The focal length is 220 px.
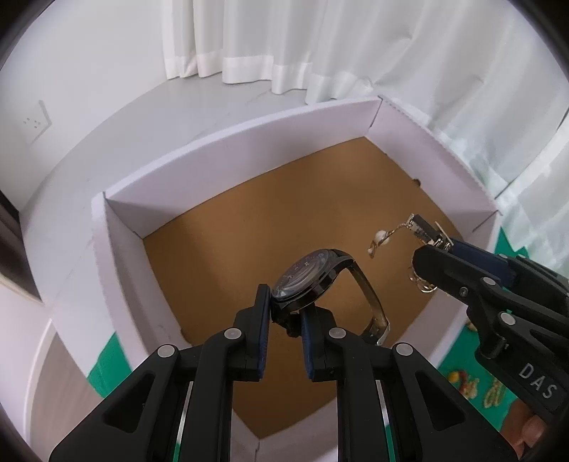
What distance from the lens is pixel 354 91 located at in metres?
0.40

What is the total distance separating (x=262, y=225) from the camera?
27.8 cm

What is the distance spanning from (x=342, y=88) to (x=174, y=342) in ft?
1.91

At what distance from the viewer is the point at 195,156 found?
21.5 centimetres

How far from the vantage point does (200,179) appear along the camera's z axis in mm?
248

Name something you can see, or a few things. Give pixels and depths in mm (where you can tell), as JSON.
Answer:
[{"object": "dark wristwatch", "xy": [308, 280], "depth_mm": 94}, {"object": "pearl-like bead", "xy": [379, 235]}, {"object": "strap", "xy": [375, 302], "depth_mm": 114}]

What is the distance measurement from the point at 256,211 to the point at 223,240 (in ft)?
0.20

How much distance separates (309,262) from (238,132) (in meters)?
0.19

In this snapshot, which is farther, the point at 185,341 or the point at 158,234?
the point at 158,234

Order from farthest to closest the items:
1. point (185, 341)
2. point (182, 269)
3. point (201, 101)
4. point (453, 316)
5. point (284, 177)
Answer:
point (201, 101)
point (284, 177)
point (182, 269)
point (185, 341)
point (453, 316)

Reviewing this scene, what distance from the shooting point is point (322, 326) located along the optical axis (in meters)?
0.08

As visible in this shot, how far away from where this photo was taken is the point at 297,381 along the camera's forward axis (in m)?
0.19

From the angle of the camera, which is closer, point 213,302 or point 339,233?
point 213,302

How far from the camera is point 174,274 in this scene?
23.6 cm

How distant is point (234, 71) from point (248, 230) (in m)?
0.50

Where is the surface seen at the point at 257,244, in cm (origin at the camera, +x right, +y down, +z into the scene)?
(-3.1, 1.1, 26.5)

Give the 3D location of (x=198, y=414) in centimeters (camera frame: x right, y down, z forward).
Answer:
(-2.2, 4.6, 3.9)

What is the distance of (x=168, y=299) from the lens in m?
0.22
